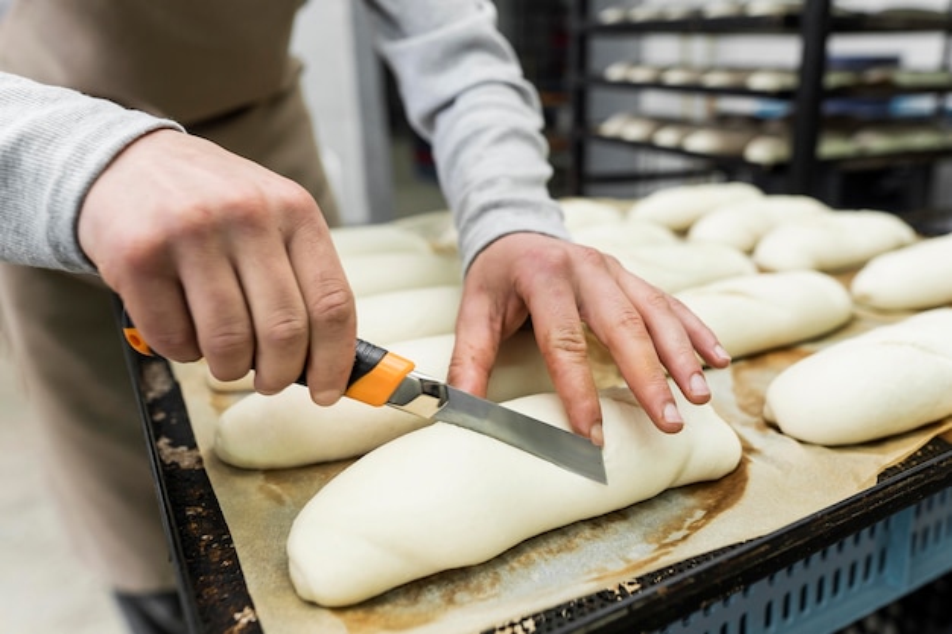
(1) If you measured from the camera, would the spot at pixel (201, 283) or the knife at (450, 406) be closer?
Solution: the spot at pixel (201, 283)
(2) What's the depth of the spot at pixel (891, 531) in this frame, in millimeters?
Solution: 534 mm
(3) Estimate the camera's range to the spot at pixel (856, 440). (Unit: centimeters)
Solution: 55.1 cm
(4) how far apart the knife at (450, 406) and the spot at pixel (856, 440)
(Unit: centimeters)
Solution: 21.6 cm
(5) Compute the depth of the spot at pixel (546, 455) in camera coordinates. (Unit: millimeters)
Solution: 500 mm
